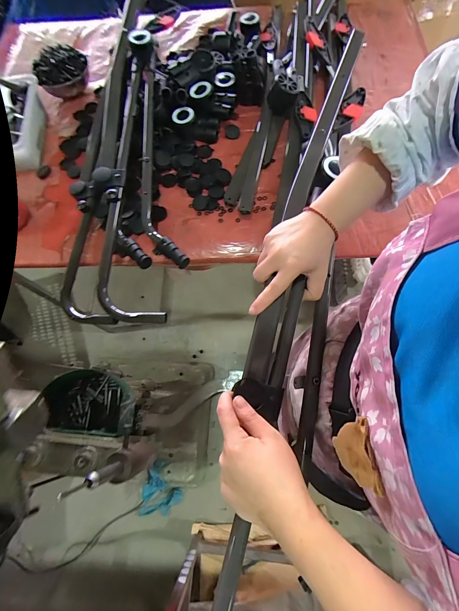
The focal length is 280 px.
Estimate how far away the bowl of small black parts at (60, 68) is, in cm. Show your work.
Opposite edges: (32, 72), (88, 72)
True size ≈ 14.2 cm
Apparent size = 88 − 32 = 56 px
Depth = focal length × true size / apparent size = 280 × 14.2 / 56 = 71.0 cm
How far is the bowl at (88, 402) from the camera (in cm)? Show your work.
Opposite edges: (44, 401), (135, 401)
True size ≈ 15.9 cm
Apparent size = 135 − 44 = 91 px
Depth = focal length × true size / apparent size = 280 × 15.9 / 91 = 48.9 cm
